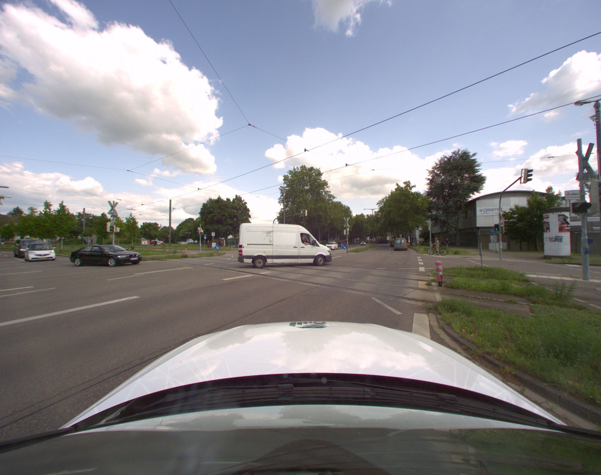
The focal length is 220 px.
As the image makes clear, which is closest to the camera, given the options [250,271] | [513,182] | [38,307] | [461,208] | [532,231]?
[38,307]

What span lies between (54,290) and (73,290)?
659mm

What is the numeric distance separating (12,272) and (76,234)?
277ft

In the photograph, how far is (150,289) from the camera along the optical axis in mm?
6865

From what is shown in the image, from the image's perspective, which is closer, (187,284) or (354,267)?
(187,284)

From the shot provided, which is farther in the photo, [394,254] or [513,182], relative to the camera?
[394,254]

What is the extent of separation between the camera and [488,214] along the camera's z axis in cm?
3869

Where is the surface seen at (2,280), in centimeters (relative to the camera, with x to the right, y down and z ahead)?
(-1225, 179, 913)

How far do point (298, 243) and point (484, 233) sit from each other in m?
42.4

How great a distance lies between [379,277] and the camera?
926 centimetres

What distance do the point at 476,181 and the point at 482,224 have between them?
803 cm

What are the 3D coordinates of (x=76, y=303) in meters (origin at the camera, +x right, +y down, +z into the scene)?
(-5.57, 1.62, 5.49)

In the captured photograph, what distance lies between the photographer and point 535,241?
1090 inches

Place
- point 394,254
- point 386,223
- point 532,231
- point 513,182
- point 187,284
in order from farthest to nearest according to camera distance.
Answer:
point 386,223, point 532,231, point 394,254, point 513,182, point 187,284

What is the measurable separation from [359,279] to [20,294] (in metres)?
10.6

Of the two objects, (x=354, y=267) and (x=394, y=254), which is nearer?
(x=354, y=267)

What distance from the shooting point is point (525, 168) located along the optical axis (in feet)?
45.9

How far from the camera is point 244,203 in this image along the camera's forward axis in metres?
58.9

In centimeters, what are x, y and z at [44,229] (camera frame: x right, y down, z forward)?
(-3857, -97, 3335)

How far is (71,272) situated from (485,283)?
59.8 feet

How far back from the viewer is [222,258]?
1975cm

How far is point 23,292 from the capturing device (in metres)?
6.65

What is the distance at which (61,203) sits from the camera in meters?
30.0
